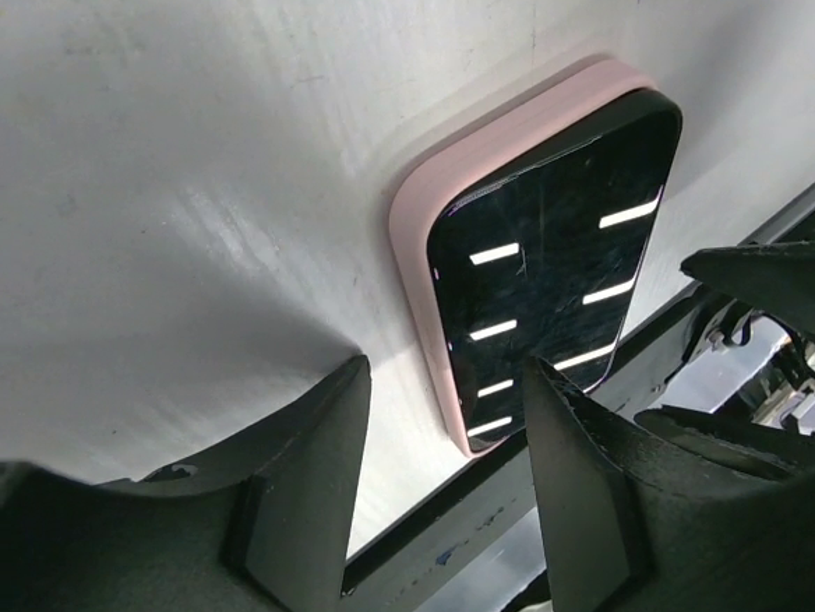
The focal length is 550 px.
<question>Is the phone near (522, 225) to the gripper's left or to its right?</question>
<answer>right</answer>
<question>How far is it from the fingertips to the pink case near (457, 168), in inches?</question>
<answer>2.3 inches</answer>
<question>Along the gripper's pointing direction, how far is the fingertip plane from the phone near (522, 225), in inches?</question>
<answer>0.4 inches</answer>
